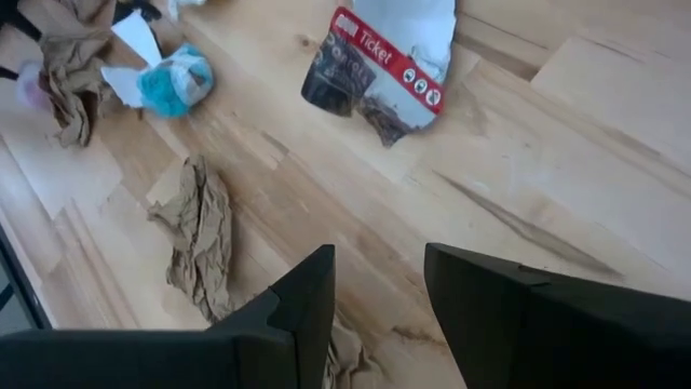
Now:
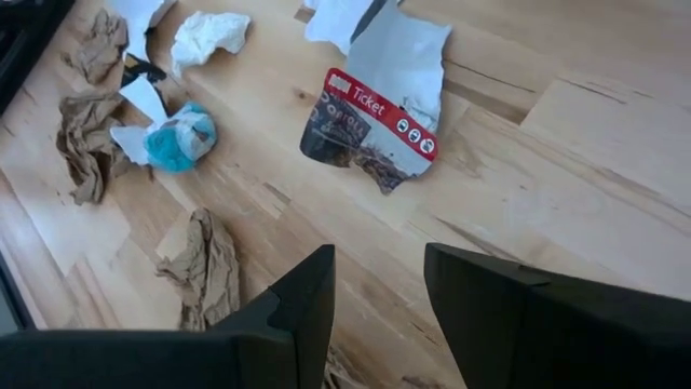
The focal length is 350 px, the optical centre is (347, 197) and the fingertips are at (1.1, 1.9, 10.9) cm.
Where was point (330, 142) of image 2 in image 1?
[333, 89]
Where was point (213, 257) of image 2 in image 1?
[206, 204]
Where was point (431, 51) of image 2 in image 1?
out of view
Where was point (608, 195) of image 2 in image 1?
[612, 155]
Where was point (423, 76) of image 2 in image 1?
[434, 24]
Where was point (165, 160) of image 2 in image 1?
[159, 103]
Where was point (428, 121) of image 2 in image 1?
[435, 72]
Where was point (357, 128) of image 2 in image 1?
[362, 75]
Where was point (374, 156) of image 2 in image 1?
[377, 106]
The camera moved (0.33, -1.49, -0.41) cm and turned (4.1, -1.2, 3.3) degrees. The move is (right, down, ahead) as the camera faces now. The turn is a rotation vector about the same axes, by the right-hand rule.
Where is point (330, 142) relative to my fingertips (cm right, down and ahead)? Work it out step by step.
In image 1: (333, 89)
Lens distortion: small
Without the rotation = (333, 89) rotated by (-4.1, 1.2, -3.3) degrees = (335, 117)
Shift in y = 117 − 142 = -25 px
Pixels from centre = 117 − 197 = -80 px
Depth = (focal length × move down − pixels from centre × move ahead) ÷ shift = (350 × (-1.49) − (-80) × (-0.41)) ÷ (-25) = (-521.5 − 32.8) ÷ (-25) = -554.3 ÷ (-25) = 22.2 cm
Right of the camera = (x − centre x) × depth ÷ focal length = (330 − 347) × 22.2 ÷ 350 = -1.1 cm
Down from the camera = (y − centre y) × depth ÷ focal length = (142 − 197) × 22.2 ÷ 350 = -3.5 cm
From the fingertips = (right, down, depth) − fingertips = (-1.1, -3.5, 22.2) − (1.1, 1.9, 10.9) = (-2.2, -5.4, 11.3) cm
Would closing now pinch that exact spot? no
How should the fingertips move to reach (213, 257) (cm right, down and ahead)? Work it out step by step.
In image 1: (206, 204)
Lens distortion: small
Without the rotation = (206, 204) rotated by (-4.1, 1.2, -3.3) degrees = (215, 237)
Shift in y = 237 − 257 = -20 px
Pixels from centre = 237 − 197 = 40 px
Depth = (focal length × move down − pixels from centre × move ahead) ÷ shift = (350 × (-1.49) − 40 × (-0.41)) ÷ (-20) = (-521.5 − (-16.4)) ÷ (-20) = -505.1 ÷ (-20) = 25.3 cm
Right of the camera = (x − centre x) × depth ÷ focal length = (213 − 347) × 25.3 ÷ 350 = -9.7 cm
Down from the camera = (y − centre y) × depth ÷ focal length = (257 − 197) × 25.3 ÷ 350 = 4.3 cm
From the fingertips = (right, down, depth) − fingertips = (-9.7, 4.3, 25.3) − (1.1, 1.9, 10.9) = (-10.8, 2.4, 14.4) cm
Would closing now pinch that exact spot? no
